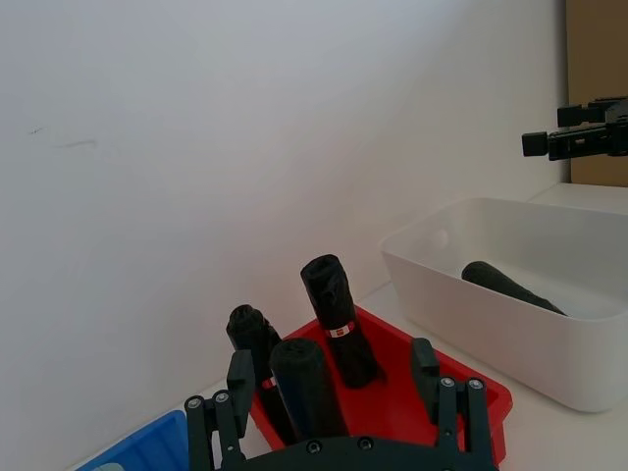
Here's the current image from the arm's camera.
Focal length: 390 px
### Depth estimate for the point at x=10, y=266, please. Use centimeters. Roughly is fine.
In this image, the depth of the point at x=10, y=266 is roughly 39 cm.

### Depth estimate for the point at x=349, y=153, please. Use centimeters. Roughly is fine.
In this image, the depth of the point at x=349, y=153 is roughly 58 cm.

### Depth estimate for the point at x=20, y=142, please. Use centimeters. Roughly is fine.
In this image, the depth of the point at x=20, y=142 is roughly 38 cm.

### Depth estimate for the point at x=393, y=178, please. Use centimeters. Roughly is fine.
In this image, the depth of the point at x=393, y=178 is roughly 63 cm.

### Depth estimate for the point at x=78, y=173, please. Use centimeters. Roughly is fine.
In this image, the depth of the point at x=78, y=173 is roughly 41 cm.

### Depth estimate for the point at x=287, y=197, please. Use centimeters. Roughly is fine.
In this image, the depth of the point at x=287, y=197 is roughly 54 cm.

